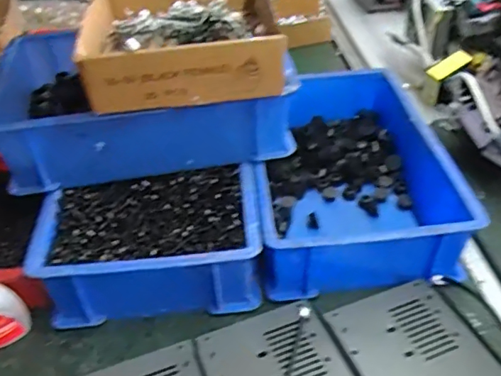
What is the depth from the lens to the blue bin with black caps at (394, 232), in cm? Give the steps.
Edge pixels: (260, 217), (489, 218)
Physical size across the line of sight ~ 26.3 cm
Size in the image = sqrt((489 - 260)**2 + (218 - 217)**2) = 229 px
Focal length ~ 510 px
Depth = focal length * physical size / size in the image = 510 * 26.3 / 229 = 58.6 cm
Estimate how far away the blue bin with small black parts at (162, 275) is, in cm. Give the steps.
Edge pixels: (24, 262), (261, 236)
Physical size across the line of sight ~ 23.1 cm
Size in the image = sqrt((261 - 24)**2 + (262 - 236)**2) = 238 px
Depth = focal length * physical size / size in the image = 510 * 23.1 / 238 = 49.5 cm
